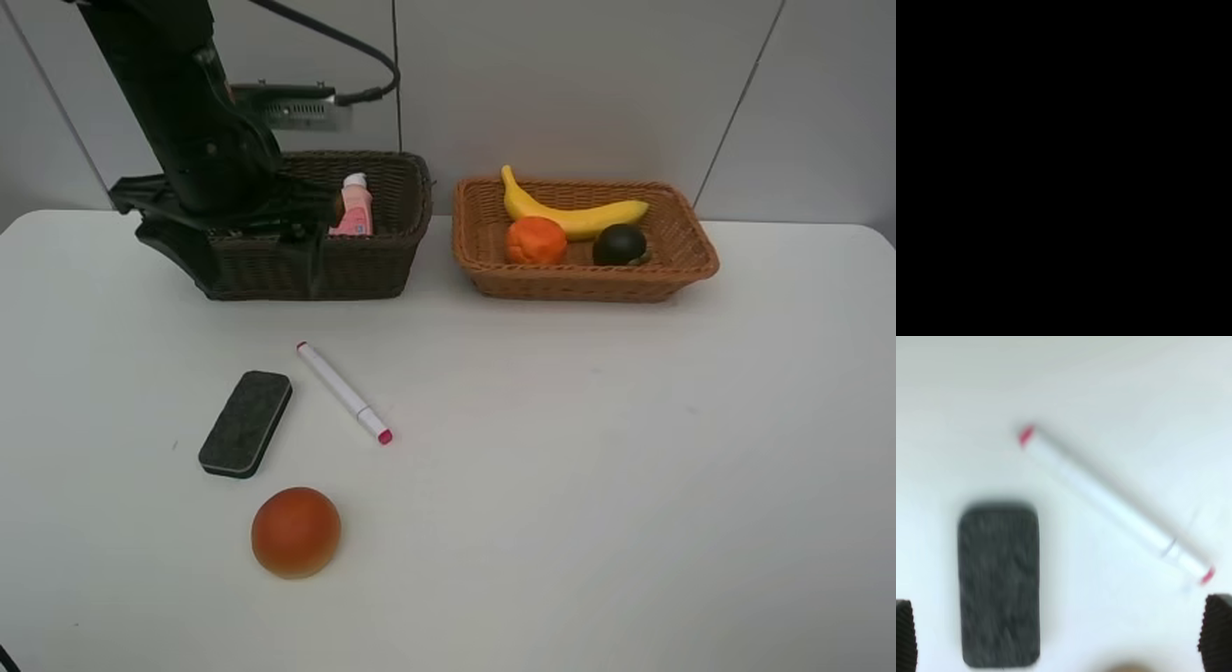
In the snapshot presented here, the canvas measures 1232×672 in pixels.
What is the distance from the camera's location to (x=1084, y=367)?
25.6 cm

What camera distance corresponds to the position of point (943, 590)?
281 millimetres

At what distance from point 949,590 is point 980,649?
43mm

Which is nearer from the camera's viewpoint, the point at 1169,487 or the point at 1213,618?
the point at 1213,618

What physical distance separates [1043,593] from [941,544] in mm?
76

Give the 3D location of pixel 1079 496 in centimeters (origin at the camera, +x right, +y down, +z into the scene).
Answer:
(1.0, -0.5, 27.4)

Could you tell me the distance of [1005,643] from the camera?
27.6 centimetres

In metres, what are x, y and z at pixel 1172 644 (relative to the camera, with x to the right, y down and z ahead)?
(0.077, 0.100, 0.311)

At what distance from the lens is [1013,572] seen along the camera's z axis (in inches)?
10.41

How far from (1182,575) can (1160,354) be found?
145 mm

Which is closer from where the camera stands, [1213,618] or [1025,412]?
[1213,618]

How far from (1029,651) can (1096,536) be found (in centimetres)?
8.7

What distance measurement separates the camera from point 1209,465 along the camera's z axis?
0.279 meters

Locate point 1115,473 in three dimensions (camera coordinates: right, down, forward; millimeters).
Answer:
(33, -19, 272)

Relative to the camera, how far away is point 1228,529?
11.50 inches

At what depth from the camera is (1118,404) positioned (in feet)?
0.864

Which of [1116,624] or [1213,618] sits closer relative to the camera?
[1213,618]

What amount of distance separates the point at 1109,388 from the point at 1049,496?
0.076m

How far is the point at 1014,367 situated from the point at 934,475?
82 mm

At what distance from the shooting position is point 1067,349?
0.253m

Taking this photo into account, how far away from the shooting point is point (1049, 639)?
0.298 metres
